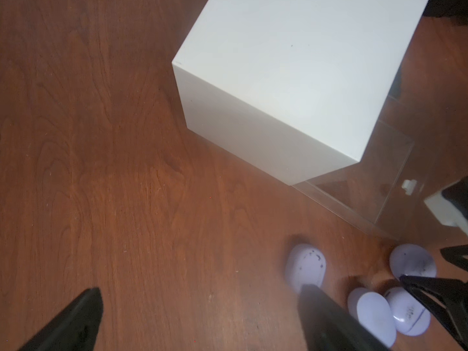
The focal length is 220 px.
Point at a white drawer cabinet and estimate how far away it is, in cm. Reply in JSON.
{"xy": [293, 71], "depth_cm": 18.0}
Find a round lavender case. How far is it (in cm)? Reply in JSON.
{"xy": [413, 261], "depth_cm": 27.1}
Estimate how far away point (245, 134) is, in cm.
23.4
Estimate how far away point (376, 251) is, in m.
0.291
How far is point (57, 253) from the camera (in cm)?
30.1
